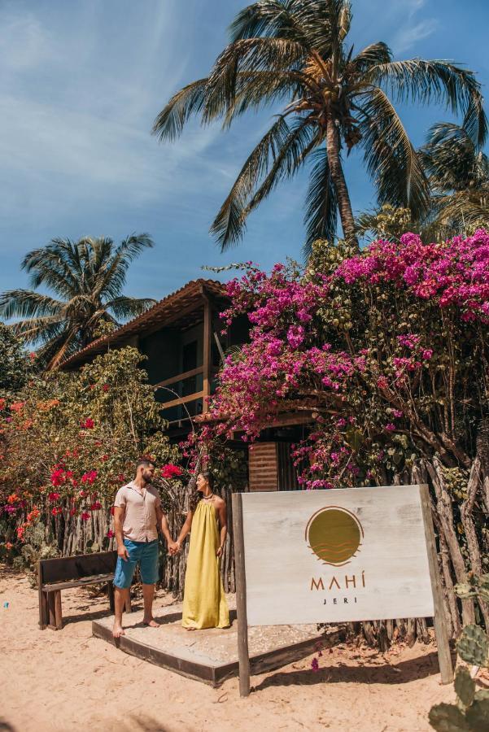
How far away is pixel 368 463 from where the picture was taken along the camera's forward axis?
5695 mm

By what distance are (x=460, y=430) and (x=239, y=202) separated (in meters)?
7.31

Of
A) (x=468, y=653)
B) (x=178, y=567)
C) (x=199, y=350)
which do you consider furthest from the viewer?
(x=199, y=350)

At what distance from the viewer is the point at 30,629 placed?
5.98m

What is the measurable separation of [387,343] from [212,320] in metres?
4.71

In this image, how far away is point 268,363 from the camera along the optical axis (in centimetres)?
646

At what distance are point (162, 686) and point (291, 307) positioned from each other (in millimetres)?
4295

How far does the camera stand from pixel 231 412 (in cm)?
692

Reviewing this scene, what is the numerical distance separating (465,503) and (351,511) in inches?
45.9

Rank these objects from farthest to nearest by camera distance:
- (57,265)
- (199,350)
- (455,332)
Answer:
(57,265)
(199,350)
(455,332)

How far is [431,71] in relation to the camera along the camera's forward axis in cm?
986

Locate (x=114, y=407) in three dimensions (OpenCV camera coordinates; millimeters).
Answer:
(-2263, 728, 9523)

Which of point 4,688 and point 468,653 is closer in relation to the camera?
point 468,653

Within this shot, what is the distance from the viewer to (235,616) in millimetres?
5836

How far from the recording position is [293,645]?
15.0 feet

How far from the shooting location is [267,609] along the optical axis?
3951 mm

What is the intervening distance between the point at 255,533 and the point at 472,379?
3.19m

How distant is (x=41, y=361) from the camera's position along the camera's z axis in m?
21.4

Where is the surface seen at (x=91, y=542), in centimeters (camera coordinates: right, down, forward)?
(-225, 261, 807)

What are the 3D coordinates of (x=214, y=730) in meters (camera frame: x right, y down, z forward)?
(-0.19, 2.29, 3.44)

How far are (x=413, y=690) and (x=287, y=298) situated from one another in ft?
14.0

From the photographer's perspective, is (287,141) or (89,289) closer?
(287,141)

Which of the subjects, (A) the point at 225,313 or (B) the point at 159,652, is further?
(A) the point at 225,313
